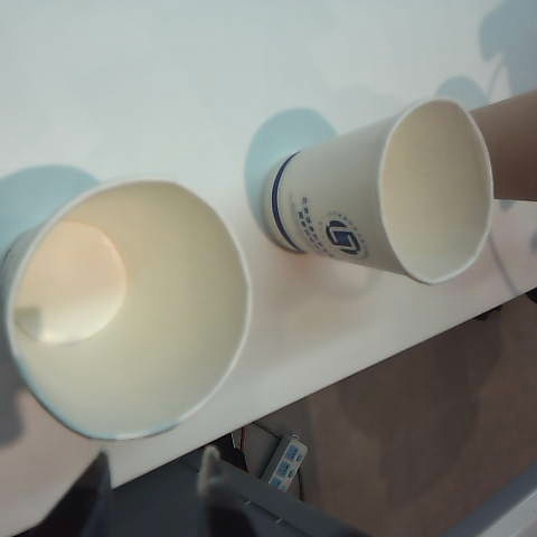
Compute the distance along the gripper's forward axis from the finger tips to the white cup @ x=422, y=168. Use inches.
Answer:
Moving straight along its axis, the tool tip reaches the level of the white cup @ x=422, y=168 after 6.5 inches.
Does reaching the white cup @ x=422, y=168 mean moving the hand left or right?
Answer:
To grasp the white cup @ x=422, y=168, the jaws have to slide right.
